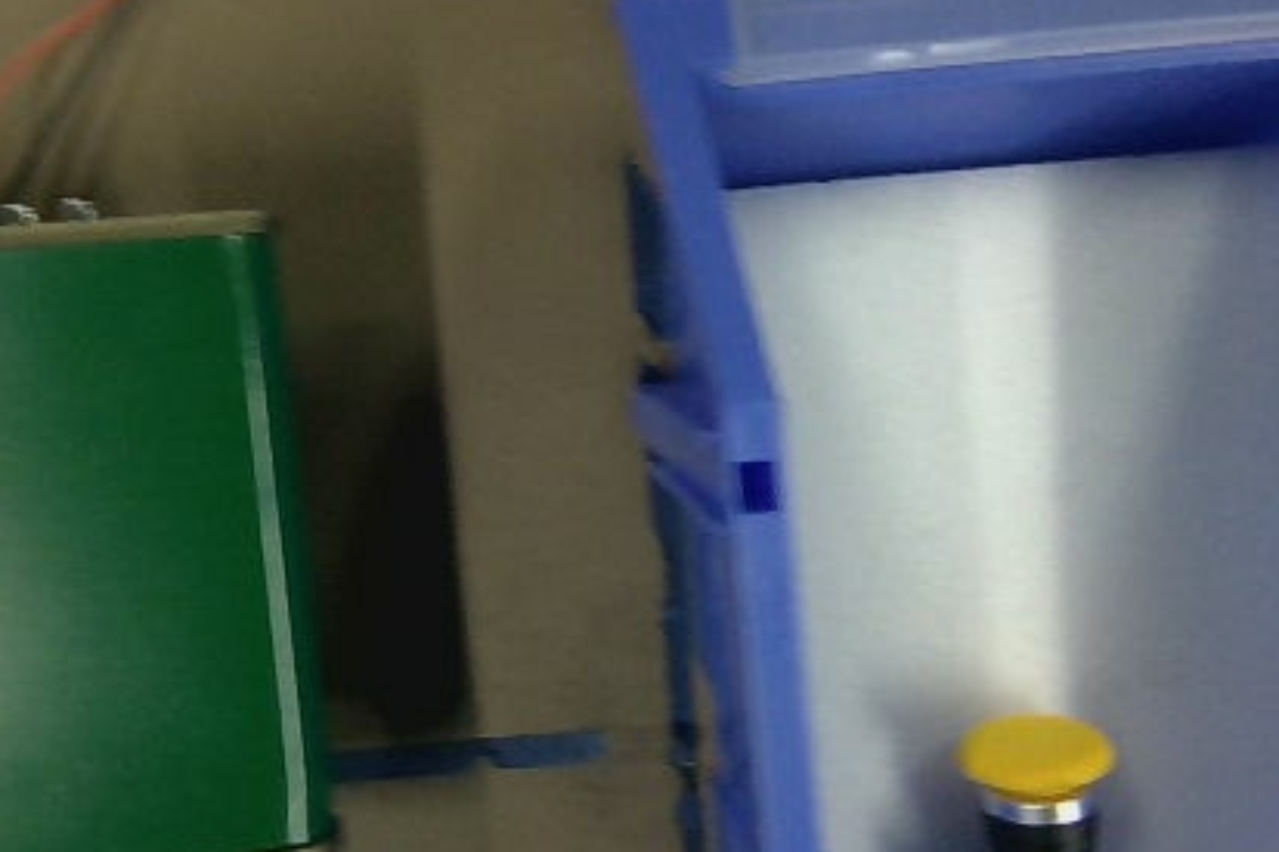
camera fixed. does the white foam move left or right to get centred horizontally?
Left.

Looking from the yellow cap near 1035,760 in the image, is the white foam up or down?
Up.

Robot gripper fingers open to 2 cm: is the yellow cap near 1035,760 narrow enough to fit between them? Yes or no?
No.

